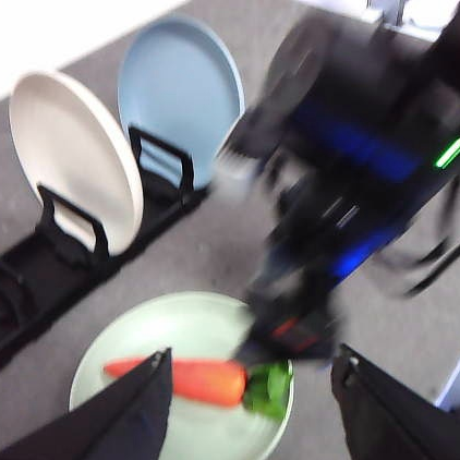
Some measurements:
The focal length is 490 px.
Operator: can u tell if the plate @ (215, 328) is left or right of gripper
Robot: Left
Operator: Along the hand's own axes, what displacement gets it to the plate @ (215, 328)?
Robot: Left by 0.040 m, down by 0.171 m, forward by 0.338 m
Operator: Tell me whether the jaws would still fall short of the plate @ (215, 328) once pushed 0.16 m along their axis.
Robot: Yes
